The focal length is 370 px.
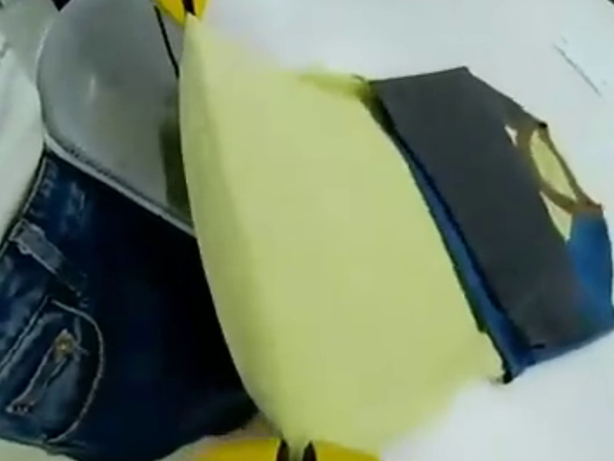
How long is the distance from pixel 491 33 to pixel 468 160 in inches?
11.42

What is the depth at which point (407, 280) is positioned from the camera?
0.245m

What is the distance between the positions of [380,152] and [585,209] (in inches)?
8.80

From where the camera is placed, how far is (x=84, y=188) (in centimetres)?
19.5

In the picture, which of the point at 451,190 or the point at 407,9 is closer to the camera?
the point at 451,190

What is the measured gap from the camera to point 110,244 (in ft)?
0.701

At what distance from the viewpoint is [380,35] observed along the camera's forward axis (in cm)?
44.4

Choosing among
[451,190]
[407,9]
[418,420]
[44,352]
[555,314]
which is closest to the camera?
[44,352]

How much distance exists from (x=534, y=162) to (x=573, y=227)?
7.8 cm

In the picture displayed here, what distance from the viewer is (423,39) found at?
1.439 feet

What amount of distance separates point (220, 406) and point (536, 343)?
0.329m

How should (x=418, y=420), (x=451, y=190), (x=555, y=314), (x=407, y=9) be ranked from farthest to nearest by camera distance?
1. (x=407, y=9)
2. (x=451, y=190)
3. (x=555, y=314)
4. (x=418, y=420)

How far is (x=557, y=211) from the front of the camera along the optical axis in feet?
0.980

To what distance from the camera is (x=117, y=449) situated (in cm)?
23.5

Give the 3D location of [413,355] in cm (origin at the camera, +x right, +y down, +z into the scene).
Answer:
(6.9, 7.9, 22.1)

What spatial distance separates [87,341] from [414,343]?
20.8cm

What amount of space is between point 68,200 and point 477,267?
0.295 metres

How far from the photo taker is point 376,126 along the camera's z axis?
344 mm

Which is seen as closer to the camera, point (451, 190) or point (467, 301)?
point (467, 301)

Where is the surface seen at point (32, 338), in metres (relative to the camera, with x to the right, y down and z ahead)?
(-0.147, 0.054, 0.151)

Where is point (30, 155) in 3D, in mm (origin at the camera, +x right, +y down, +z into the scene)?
(-147, -45, 155)

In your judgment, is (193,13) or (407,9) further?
(407,9)

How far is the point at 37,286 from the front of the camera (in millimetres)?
154
